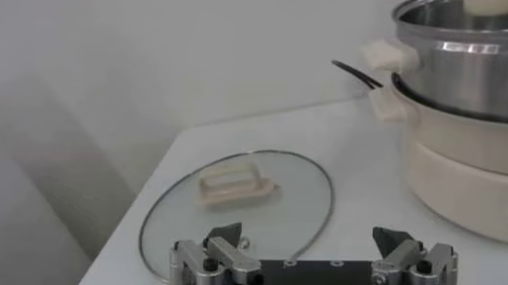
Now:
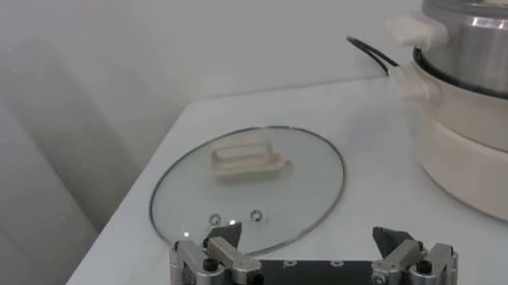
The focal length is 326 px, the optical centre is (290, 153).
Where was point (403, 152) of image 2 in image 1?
[391, 171]
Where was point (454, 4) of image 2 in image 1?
[424, 30]
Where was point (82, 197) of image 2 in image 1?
[76, 228]
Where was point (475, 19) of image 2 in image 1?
[445, 43]
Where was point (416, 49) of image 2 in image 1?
[393, 73]
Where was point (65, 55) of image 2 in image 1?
[57, 89]
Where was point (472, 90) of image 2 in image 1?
[448, 111]
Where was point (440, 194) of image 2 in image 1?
[428, 213]
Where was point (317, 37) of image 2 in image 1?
[303, 61]
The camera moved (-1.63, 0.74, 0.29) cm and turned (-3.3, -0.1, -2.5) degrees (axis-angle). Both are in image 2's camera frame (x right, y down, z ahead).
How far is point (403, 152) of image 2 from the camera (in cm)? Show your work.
Match in image 1: (391, 171)
Lens distortion: small
Corrected for the turn = (391, 171) rotated by (3.3, 0.1, 2.5) degrees = (391, 157)
Disparity in x = 391 - 403 = -12 px
Pixels from centre = 391 - 290 = 101 px
Depth = (focal length * move right - pixels from centre * move ahead) / disparity = (326 * (-1.63) - 101 * 0.29) / (-12) = (-531.38 - 29.29) / (-12) = -560.67 / (-12) = 46.7 cm
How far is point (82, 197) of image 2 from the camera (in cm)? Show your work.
Match in image 1: (76, 228)
Lens distortion: small
Corrected for the turn = (76, 228) rotated by (3.3, 0.1, 2.5) degrees = (76, 199)
Disparity in x = 76 - 82 = -6 px, too small to triangulate
Estimated depth ~ 94.5 cm
